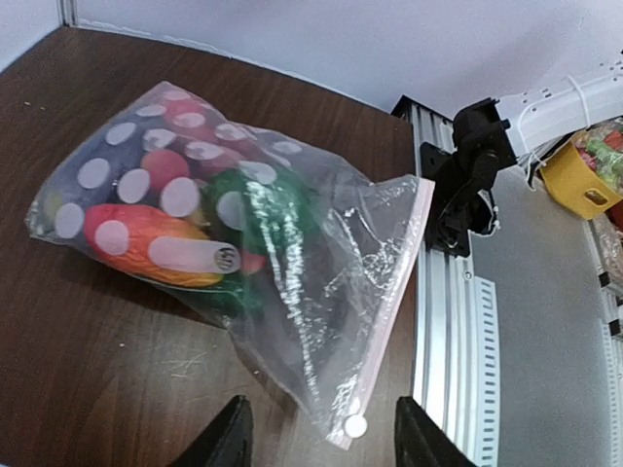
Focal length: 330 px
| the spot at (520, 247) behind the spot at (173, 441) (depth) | 251 millimetres |
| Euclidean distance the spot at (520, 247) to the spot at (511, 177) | 175 millimetres |
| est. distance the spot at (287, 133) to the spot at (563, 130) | 343 millimetres |
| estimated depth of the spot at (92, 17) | 428 millimetres |
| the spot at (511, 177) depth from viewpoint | 560 millimetres |
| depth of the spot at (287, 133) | 413 millimetres |
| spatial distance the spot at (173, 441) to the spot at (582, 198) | 802 millimetres |
